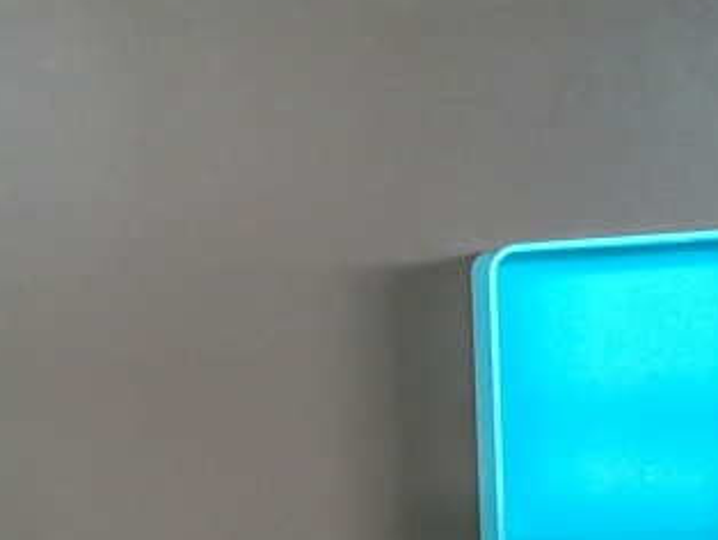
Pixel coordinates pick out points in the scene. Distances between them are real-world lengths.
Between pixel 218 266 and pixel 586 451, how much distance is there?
26.5 centimetres

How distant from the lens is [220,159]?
55.0 cm

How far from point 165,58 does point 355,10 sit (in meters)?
0.118

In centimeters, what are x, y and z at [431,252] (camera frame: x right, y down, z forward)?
(4.4, -1.0, 56.4)

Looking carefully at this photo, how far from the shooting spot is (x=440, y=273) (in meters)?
0.565

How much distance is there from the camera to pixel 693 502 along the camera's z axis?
23.06 inches

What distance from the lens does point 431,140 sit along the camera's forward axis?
0.559 meters

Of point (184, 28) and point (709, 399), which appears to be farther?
point (709, 399)

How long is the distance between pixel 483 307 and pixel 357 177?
0.113 metres

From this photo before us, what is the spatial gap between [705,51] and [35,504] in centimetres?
50.8

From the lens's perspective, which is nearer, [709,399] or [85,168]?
[85,168]

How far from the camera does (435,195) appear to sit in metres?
0.561

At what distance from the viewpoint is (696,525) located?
58.7 centimetres

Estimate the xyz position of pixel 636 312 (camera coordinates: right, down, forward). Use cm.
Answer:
(17.4, 2.8, 57.5)

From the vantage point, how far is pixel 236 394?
1.838ft

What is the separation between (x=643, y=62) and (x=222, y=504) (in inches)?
14.98

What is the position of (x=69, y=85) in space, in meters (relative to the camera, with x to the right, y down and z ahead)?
(-0.178, -0.112, 0.540)

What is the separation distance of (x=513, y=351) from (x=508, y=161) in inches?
4.66

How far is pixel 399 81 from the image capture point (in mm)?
555

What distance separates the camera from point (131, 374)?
55.4cm
